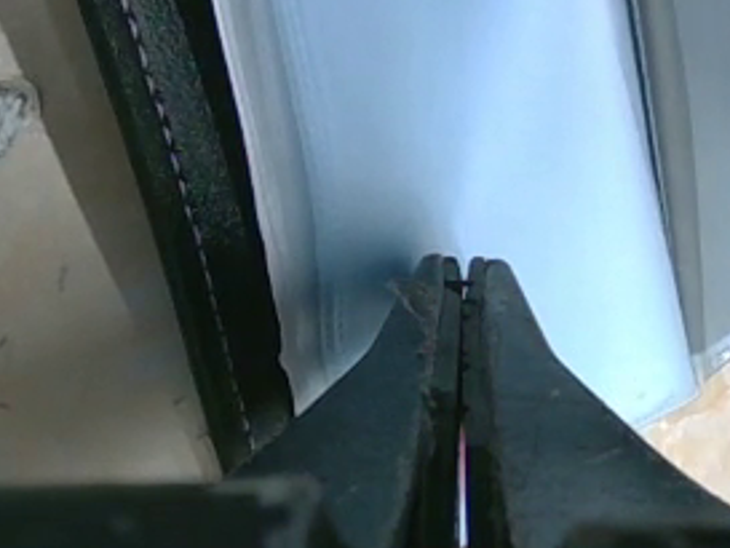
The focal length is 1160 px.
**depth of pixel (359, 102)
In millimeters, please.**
Maybe 139 mm.

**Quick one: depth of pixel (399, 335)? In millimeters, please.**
Pixel (399, 335) sits about 117 mm away.

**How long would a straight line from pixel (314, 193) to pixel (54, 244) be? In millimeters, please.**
Somewhere around 30 mm.

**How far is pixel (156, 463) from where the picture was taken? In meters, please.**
Roughly 0.140 m.

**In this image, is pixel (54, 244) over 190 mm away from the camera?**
No.

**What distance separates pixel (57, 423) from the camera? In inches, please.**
Pixel (57, 423) sits about 5.2 in away.

